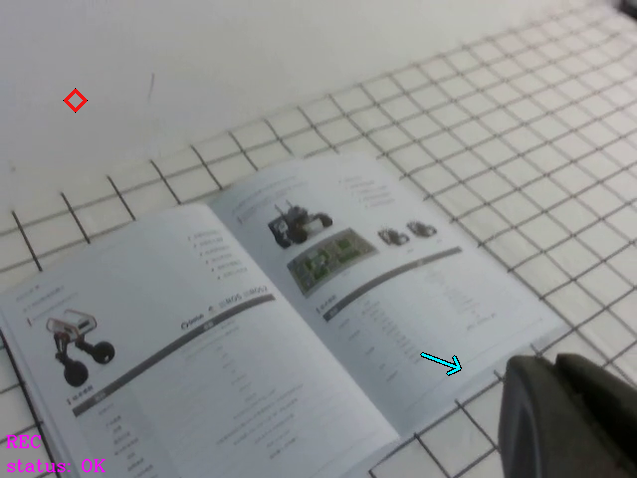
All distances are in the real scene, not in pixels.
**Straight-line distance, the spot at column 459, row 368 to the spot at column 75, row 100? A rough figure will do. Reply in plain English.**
roughly 414 mm

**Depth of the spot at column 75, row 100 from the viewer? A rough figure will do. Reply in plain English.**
About 551 mm from the camera.

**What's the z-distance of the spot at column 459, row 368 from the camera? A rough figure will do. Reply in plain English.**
The depth is 496 mm.

